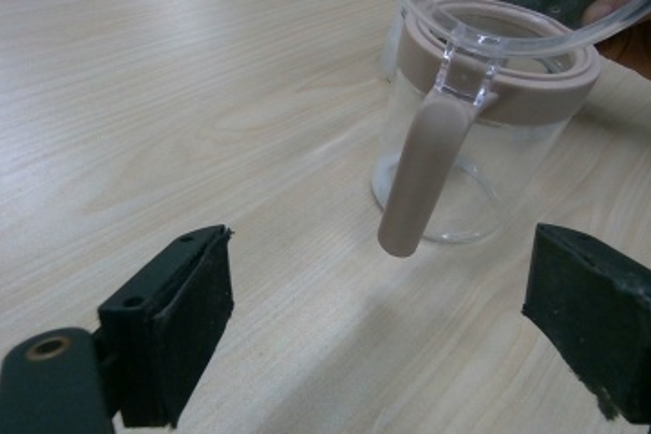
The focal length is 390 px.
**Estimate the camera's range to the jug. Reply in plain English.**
Measured from the camera, the jug is 12 centimetres away.

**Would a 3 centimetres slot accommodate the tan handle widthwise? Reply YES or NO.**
YES.

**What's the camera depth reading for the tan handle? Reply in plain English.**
Measured from the camera, the tan handle is 12 centimetres away.

